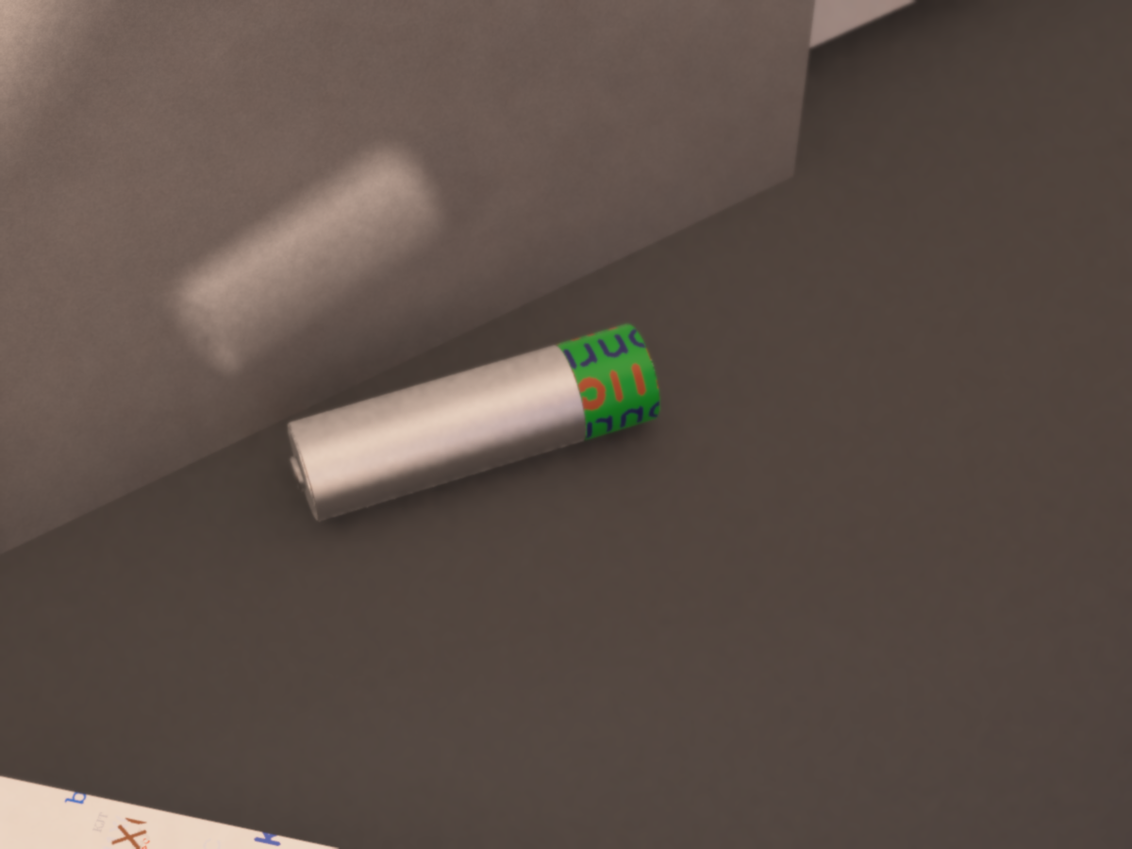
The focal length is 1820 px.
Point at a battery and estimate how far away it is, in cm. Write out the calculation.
Pixel: (473, 421)
Opposite edges: (293, 475), (653, 367)
Size in the image = √((653 − 293)² + (475 − 367)²) = 376 px
True size ≈ 6.7 cm
Distance = focal length × true size ÷ size in the image = 1820 × 6.7 ÷ 376 = 32.4 cm
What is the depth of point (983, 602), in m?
0.32
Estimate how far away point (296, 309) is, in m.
0.32
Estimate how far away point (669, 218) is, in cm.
36.4
